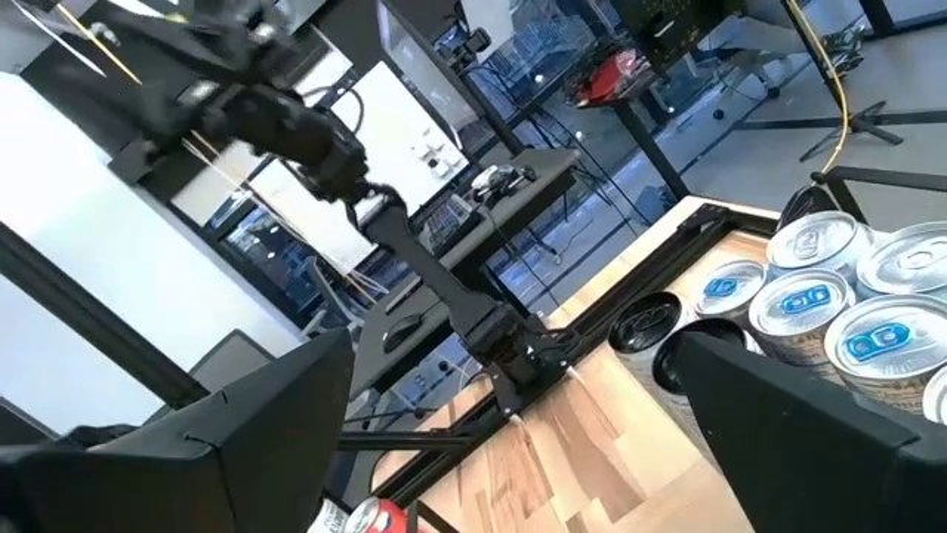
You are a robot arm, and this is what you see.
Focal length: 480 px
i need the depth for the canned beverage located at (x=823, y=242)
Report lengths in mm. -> 311
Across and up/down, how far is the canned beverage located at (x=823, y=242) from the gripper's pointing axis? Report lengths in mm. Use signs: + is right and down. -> (211, 39)
